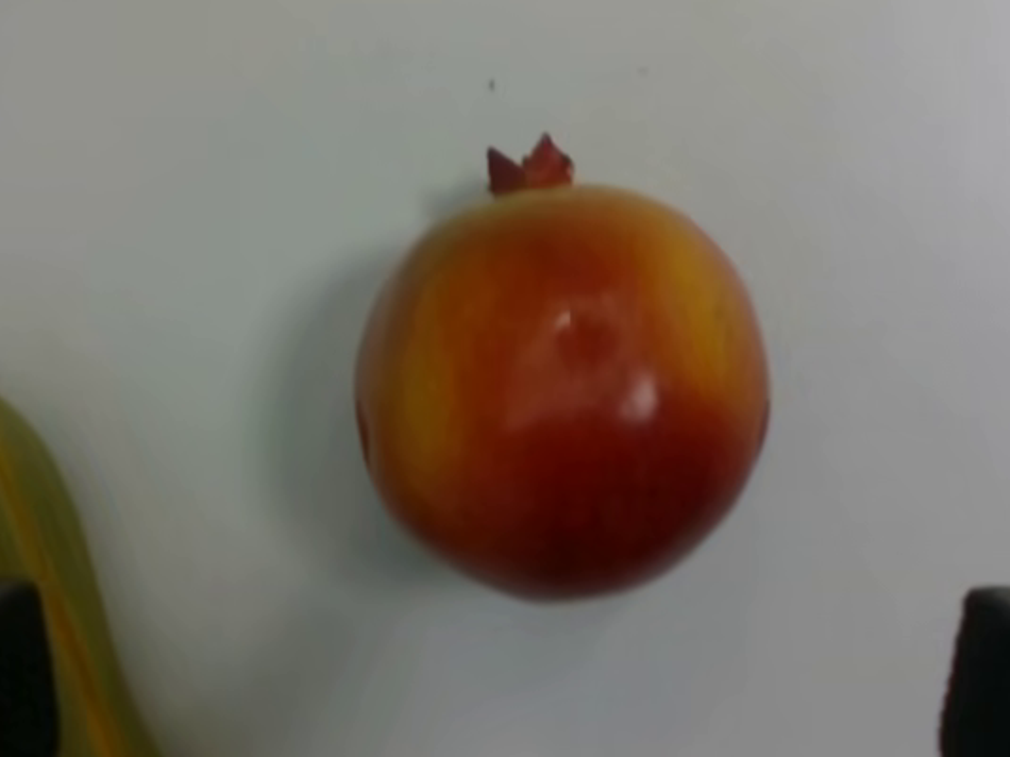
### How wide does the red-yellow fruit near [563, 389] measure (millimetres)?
70 mm

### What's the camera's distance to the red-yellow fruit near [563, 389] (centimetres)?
18.0 cm

